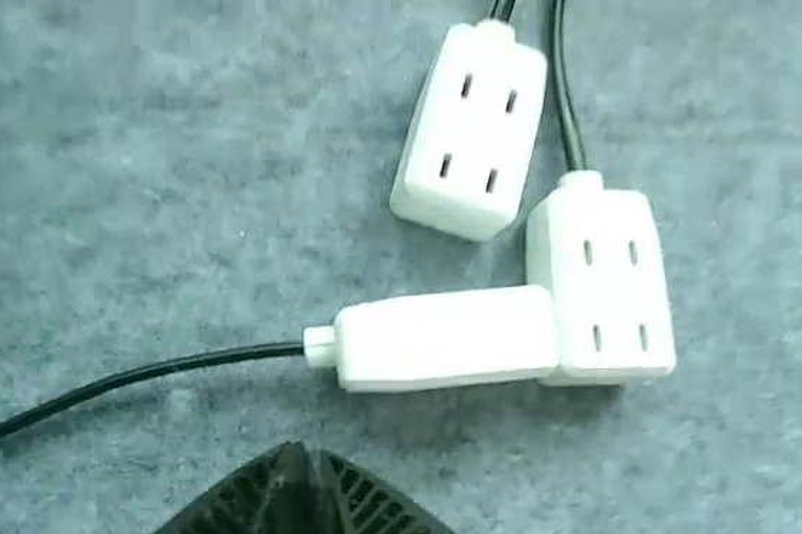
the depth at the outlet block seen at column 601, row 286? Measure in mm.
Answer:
155 mm
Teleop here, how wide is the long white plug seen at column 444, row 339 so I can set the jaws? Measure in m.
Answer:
0.021 m
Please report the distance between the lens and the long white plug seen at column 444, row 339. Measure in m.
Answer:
0.143 m
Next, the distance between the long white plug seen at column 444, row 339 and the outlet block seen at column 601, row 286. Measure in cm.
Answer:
4.3 cm
